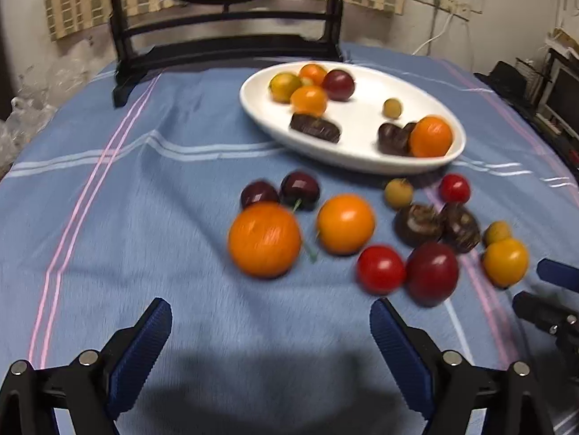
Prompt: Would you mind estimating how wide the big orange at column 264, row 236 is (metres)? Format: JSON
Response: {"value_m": 0.042}

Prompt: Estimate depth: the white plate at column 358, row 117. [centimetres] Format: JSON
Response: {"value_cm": 29.0}

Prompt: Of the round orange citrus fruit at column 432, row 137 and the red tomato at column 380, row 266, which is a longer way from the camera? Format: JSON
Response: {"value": "round orange citrus fruit"}

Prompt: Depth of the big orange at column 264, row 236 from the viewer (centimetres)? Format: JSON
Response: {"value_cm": 15.0}

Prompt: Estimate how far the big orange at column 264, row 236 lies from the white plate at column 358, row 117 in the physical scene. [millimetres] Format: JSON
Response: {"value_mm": 221}

